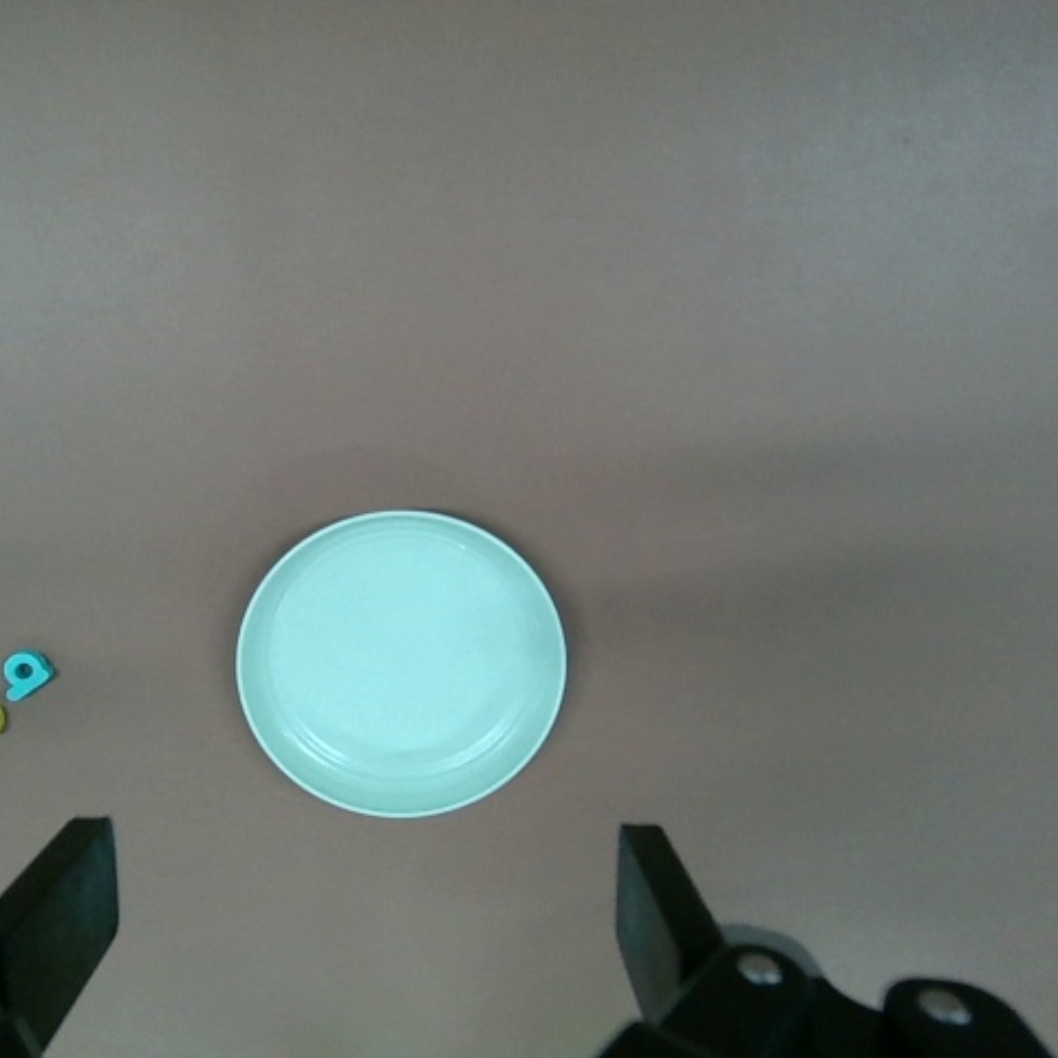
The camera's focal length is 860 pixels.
the blue plate how wide
Answer:
Best guess: 7.7 inches.
Guess how far the blue plate is from the lens.
Answer:
I'd say 20.9 inches.
